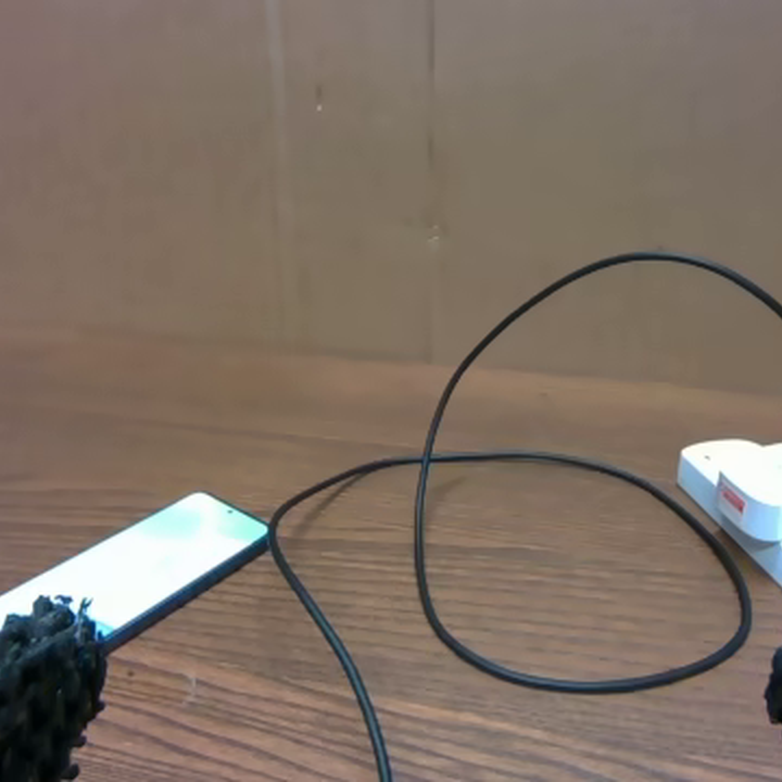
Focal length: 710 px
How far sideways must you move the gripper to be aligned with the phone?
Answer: left 0.17 m
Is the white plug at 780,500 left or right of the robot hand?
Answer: right
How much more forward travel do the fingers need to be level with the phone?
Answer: about 0.23 m
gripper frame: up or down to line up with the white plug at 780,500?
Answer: down
